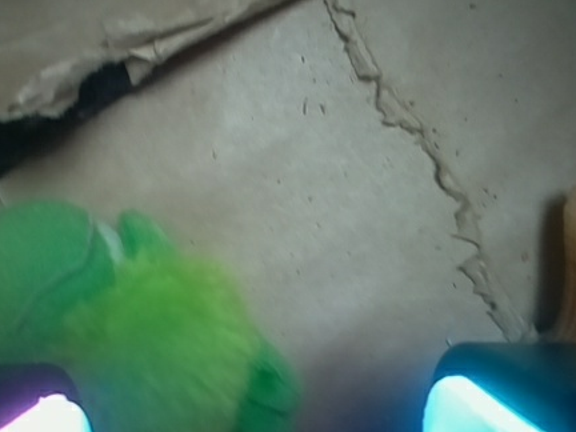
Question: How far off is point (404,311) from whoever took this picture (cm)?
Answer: About 10.6 cm.

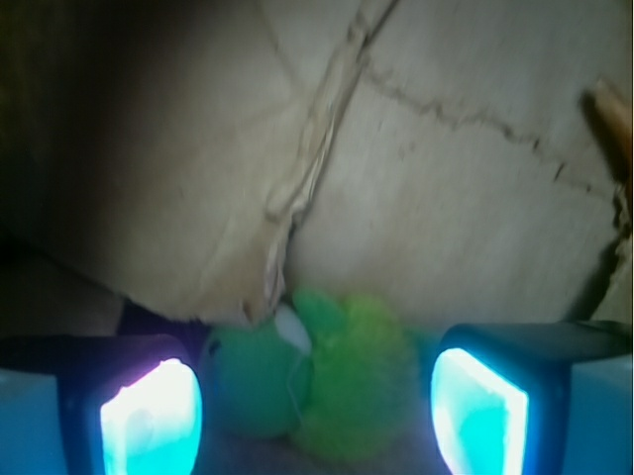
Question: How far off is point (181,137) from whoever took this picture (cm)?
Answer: About 10.4 cm.

